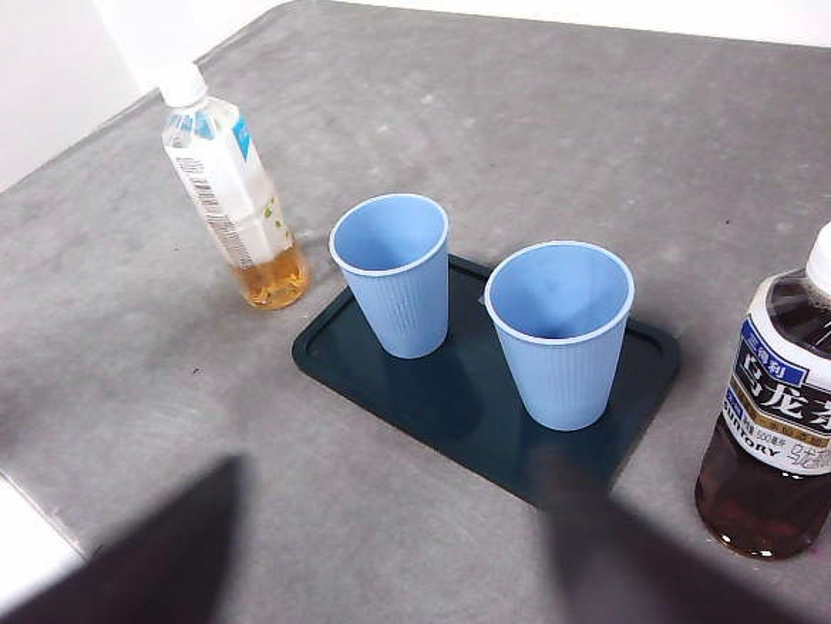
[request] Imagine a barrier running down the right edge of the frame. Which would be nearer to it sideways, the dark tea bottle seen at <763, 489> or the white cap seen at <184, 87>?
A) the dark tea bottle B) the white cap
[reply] A
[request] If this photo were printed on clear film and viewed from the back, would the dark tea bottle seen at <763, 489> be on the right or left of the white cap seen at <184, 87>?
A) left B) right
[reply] A
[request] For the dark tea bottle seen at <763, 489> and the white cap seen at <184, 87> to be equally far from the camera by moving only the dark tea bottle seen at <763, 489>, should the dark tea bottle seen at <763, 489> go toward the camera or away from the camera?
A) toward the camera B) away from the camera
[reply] B
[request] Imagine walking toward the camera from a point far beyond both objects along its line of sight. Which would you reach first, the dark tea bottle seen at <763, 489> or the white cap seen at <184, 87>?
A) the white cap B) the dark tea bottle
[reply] A
